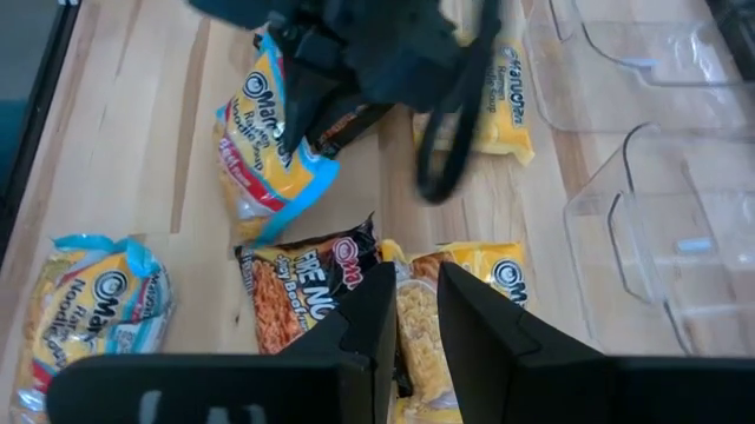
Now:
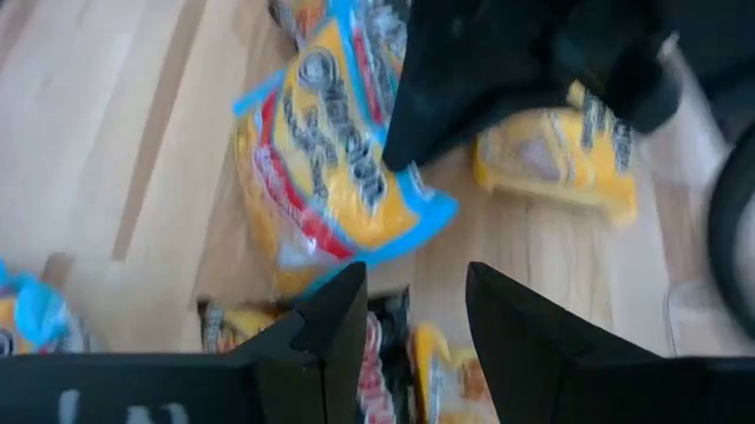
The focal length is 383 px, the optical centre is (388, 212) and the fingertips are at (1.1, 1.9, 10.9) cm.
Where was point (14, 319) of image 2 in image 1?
[127, 264]
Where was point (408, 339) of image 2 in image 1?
[376, 250]
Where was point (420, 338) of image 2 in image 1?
[384, 249]
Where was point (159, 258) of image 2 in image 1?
[202, 228]
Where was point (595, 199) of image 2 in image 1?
[503, 147]
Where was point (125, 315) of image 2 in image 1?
[186, 267]
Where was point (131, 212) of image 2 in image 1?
[178, 199]
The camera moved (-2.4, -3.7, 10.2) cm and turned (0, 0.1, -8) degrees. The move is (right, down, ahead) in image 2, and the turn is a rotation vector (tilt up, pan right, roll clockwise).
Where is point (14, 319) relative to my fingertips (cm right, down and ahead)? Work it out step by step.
In image 1: (127, 264)
Lens distortion: small
With the camera's turn undone = (127, 264) rotated by (0, -0.1, 8) degrees = (121, 227)
Shift in x = 121 - 14 = 107 px
Pixels from centre = 121 - 388 = -267 px
Depth = (focal length * move right - pixels from centre * move ahead) / shift = (383 * (-2.4) - (-267) * 10.2) / 107 = (-919.2 - (-2723.4)) / 107 = 1804.2 / 107 = 16.9 cm
Right of the camera ~ -16.8 cm
Down from the camera ~ 4.8 cm
From the fingertips = (right, down, depth) - fingertips = (-16.8, 4.8, 16.9) - (1.1, 1.9, 10.9) = (-17.9, 2.9, 6.0) cm
Between the fingers? no
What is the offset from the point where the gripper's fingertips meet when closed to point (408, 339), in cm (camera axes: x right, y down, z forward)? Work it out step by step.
In image 1: (376, 250)
Lens distortion: small
With the camera's turn undone = (376, 250) rotated by (0, -0.1, 8) degrees = (370, 248)
Shift in y = 248 - 339 = -91 px
Pixels from centre = 248 - 212 = 36 px
Depth = (focal length * move down - pixels from centre * move ahead) / shift = (383 * (-3.7) - 36 * 10.2) / (-91) = (-1417.1 - 367.2) / (-91) = -1784.3 / (-91) = 19.6 cm
Right of the camera = (x - centre x) * depth / focal length = (408 - 388) * 19.6 / 383 = 1.0 cm
Down from the camera = (y - centre y) * depth / focal length = (339 - 212) * 19.6 / 383 = 6.5 cm
From the fingertips = (right, down, depth) - fingertips = (1.0, 6.5, 19.6) - (1.1, 1.9, 10.9) = (-0.1, 4.6, 8.7) cm
Between the fingers? no
